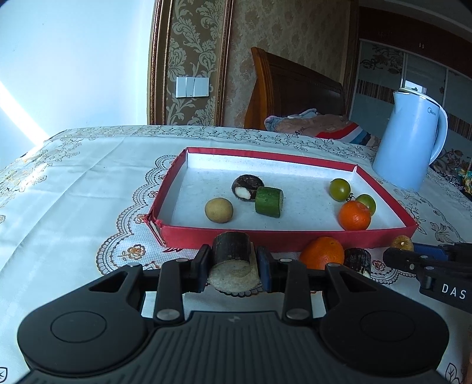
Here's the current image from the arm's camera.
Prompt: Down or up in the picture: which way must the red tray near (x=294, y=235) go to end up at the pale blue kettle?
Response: up

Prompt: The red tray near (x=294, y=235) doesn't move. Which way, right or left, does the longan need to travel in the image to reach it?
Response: right

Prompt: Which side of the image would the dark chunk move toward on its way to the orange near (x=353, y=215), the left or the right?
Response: right

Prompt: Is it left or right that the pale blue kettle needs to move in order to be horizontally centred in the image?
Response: left

